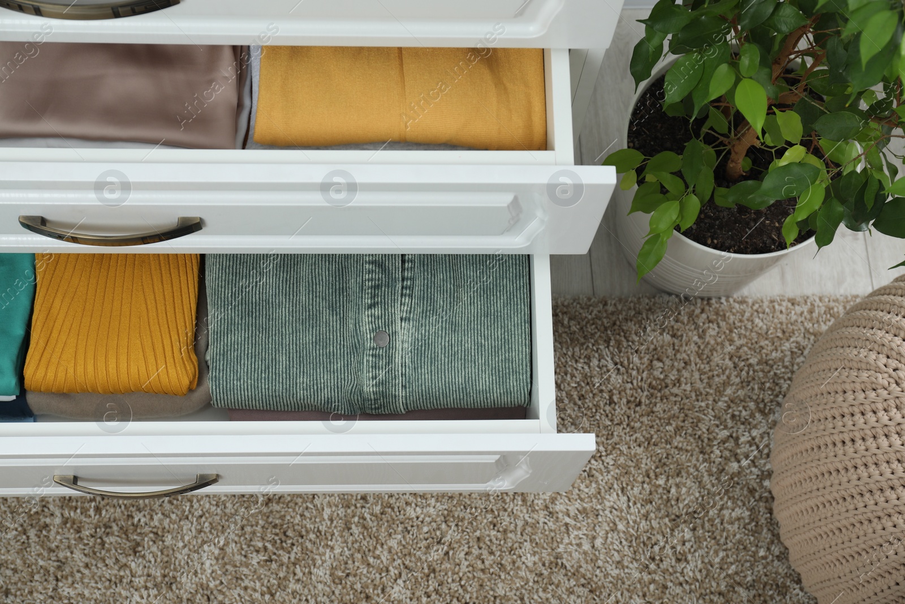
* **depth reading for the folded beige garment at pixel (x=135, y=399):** 80.4 cm
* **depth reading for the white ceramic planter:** 95.4 cm
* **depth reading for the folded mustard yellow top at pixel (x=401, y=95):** 69.0 cm
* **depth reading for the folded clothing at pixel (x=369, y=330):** 79.1 cm
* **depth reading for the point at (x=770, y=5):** 65.1 cm
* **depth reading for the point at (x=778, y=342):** 109.0 cm
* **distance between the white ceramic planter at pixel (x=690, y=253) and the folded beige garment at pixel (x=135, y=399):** 57.1 cm
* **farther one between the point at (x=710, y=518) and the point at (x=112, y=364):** the point at (x=710, y=518)
